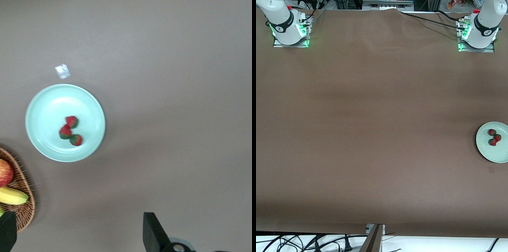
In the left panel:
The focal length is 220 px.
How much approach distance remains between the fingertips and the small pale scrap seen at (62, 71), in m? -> Approximately 0.389m
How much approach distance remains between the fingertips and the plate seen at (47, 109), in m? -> Approximately 0.396m
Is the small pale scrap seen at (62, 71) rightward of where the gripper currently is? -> Nope
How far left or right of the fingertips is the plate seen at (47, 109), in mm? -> 109mm to the left
